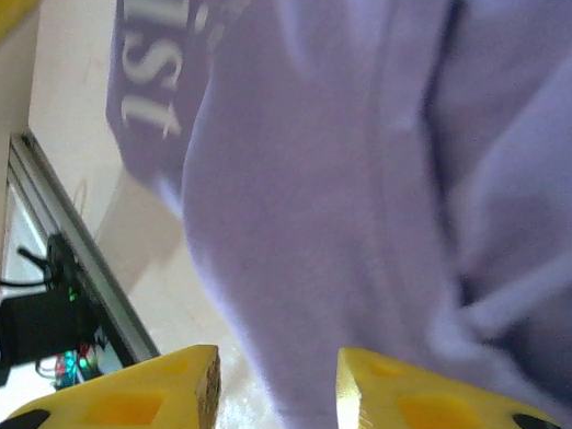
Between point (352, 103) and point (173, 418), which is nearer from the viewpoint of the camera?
point (173, 418)

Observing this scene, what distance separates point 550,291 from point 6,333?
372mm

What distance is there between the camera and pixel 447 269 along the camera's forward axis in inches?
4.94

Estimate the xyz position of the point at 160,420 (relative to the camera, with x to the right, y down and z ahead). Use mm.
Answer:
(-18, 30, 62)

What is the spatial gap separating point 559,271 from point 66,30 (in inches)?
17.38

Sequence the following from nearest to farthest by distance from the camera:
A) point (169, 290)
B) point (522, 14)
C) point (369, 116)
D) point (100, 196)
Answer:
point (522, 14) < point (369, 116) < point (169, 290) < point (100, 196)

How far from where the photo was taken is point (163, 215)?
0.287m

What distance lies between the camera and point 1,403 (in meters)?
0.715

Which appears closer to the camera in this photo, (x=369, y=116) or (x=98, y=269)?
(x=369, y=116)

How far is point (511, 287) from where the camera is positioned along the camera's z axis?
118mm

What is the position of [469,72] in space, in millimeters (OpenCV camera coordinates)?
(53, -41, 125)

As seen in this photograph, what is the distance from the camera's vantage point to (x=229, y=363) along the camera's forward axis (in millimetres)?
246

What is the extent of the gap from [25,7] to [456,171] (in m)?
0.149

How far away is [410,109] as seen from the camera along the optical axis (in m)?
0.132

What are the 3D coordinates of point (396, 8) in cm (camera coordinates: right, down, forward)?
(3.4, -6.3, 13.1)

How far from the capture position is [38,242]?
50.3 cm

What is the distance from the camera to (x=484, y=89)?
0.124 metres

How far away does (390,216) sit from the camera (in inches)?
5.39

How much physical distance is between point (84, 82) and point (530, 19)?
35.9 centimetres

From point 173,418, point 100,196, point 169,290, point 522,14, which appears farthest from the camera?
point 100,196

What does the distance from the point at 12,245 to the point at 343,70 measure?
0.621 m

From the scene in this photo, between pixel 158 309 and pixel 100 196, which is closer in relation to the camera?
pixel 158 309

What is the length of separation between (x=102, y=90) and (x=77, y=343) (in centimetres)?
22.1
